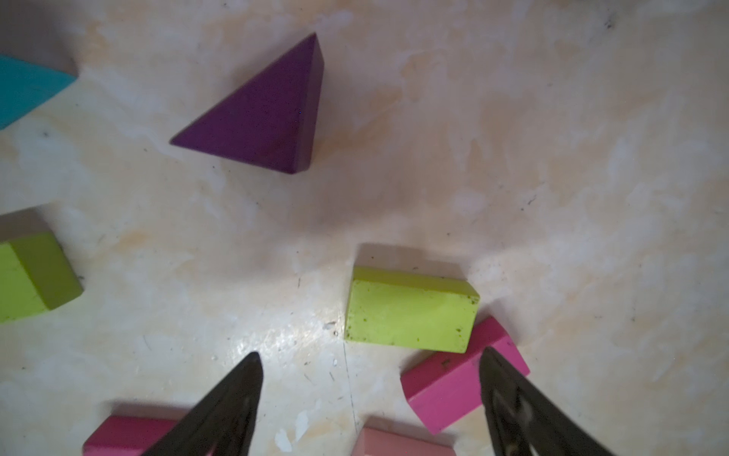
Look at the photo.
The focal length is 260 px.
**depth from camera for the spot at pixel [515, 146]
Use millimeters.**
~123 millimeters.

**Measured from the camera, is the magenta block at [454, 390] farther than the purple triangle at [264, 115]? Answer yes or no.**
Yes.

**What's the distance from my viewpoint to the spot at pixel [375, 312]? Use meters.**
~0.12 meters.

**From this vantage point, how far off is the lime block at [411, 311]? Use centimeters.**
~12 centimeters.

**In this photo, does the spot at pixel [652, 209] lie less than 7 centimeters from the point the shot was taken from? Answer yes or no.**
No.

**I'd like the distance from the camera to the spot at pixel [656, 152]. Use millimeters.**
~130 millimeters.

